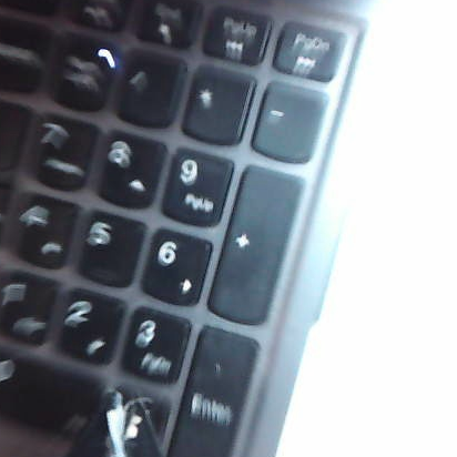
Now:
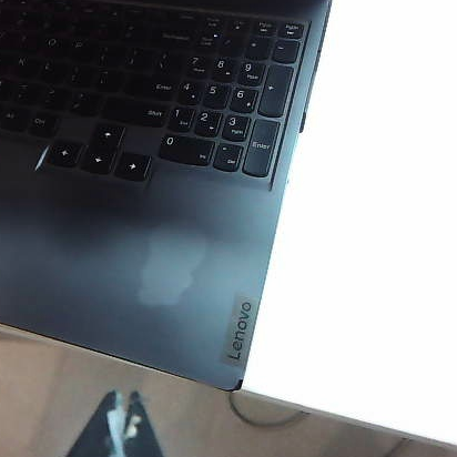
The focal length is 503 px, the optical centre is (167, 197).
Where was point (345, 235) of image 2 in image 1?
out of view
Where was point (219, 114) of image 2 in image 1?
[115, 304]
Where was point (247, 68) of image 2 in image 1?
[188, 173]
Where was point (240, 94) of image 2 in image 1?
[167, 254]
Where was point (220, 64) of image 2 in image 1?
[116, 153]
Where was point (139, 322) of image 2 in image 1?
out of view
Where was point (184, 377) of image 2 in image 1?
out of view
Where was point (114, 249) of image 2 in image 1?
out of view
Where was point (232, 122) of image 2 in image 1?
[146, 333]
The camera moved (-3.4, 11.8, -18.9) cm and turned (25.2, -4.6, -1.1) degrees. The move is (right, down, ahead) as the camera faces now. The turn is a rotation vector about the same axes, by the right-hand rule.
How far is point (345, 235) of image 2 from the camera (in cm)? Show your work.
In image 1: out of view, so can't triangulate
Depth by eye: about 25.8 cm
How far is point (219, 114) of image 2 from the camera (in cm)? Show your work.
In image 1: (115, 304)
Lens distortion: small
With the camera's turn undone = (115, 304) rotated by (-25.2, 4.6, 1.1) degrees = (144, 576)
Disparity in y = 576 - 114 = 462 px
Pixels from centre = 576 - 197 = 379 px
Depth = (focal length * move down - pixels from centre * move ahead) / disparity = (503 * 11.8 - 379 * (-18.9)) / 462 = (5935.4 - (-7163.1)) / 462 = 13098.5 / 462 = 28.4 cm
